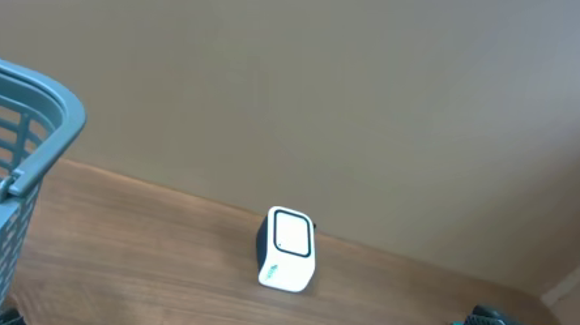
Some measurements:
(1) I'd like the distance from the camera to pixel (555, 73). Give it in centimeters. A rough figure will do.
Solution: 78 centimeters
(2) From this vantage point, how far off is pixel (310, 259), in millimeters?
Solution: 709 millimeters
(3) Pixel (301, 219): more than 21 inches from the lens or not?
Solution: yep
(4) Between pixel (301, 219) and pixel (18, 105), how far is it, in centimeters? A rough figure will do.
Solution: 49 centimeters
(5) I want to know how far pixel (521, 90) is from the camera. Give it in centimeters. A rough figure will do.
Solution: 79 centimeters
